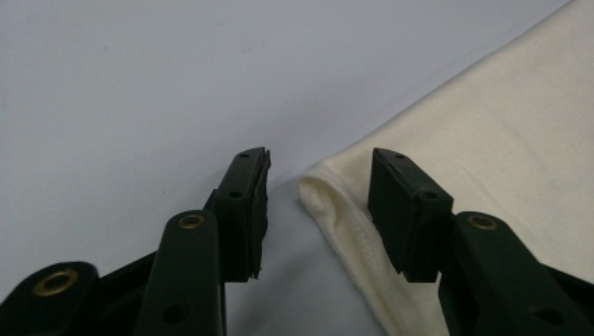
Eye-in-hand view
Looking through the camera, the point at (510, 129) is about 12.8 cm away.
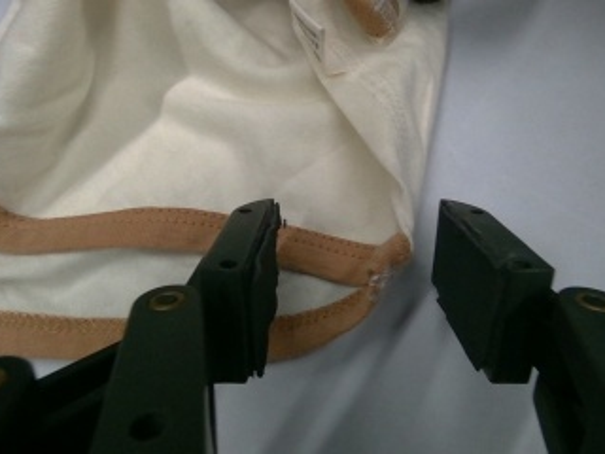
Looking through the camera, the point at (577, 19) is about 14.5 cm away.
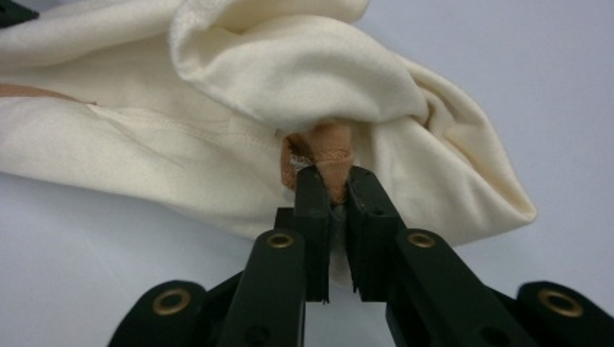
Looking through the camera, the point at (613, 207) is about 15.6 cm away.
